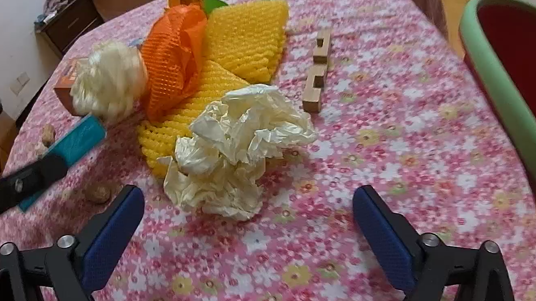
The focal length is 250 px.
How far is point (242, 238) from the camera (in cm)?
11.9
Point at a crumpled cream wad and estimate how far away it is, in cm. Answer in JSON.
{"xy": [240, 150], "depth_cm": 11.6}
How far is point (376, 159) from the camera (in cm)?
12.6
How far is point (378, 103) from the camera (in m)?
0.15
